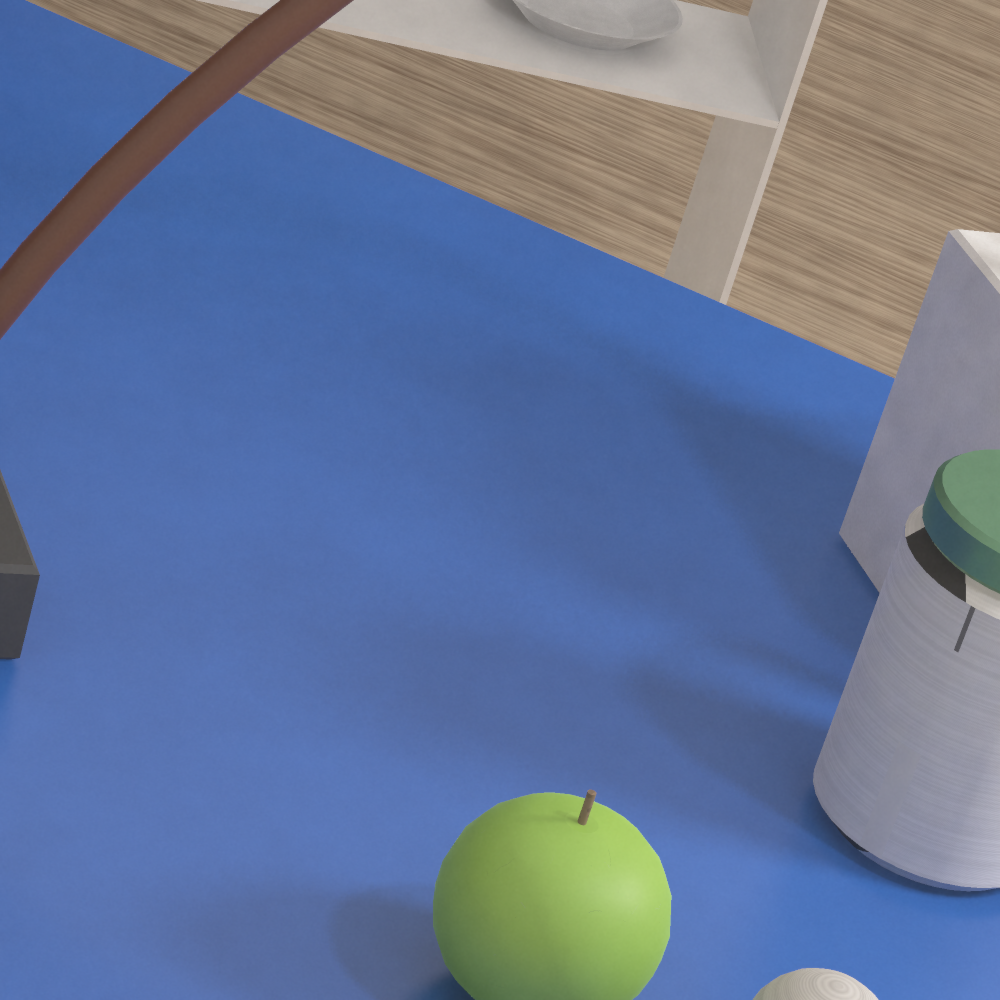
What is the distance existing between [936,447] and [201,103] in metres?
0.302

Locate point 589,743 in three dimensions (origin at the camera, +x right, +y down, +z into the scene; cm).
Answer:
(2.8, 7.5, 117.3)

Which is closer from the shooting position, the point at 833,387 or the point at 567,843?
the point at 567,843

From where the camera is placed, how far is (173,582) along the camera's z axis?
1.189 meters

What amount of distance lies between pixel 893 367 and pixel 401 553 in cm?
201.2

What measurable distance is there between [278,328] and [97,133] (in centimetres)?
14.5

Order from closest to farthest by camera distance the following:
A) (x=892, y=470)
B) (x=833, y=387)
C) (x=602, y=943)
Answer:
1. (x=602, y=943)
2. (x=892, y=470)
3. (x=833, y=387)

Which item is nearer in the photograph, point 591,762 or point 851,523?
point 591,762

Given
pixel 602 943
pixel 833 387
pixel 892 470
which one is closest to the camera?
pixel 602 943

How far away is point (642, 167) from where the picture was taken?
3.433 meters

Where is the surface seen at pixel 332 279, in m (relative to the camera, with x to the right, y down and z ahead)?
(-0.062, -0.081, 1.396)

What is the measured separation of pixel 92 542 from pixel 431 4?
166.6cm

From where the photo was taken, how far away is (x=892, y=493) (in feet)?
4.247

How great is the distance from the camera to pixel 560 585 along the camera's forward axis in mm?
1250

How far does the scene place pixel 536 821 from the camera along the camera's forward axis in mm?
1021

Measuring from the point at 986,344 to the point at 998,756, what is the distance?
0.174 meters

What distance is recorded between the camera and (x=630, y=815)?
114.4 centimetres

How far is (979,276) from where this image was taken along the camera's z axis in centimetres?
124.9

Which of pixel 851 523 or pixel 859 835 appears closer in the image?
pixel 859 835

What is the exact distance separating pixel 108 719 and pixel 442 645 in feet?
0.425

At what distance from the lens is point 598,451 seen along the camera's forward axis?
1337mm

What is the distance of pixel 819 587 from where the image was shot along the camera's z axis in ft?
4.250

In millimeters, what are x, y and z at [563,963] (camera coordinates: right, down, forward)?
(17, 123, 1008)
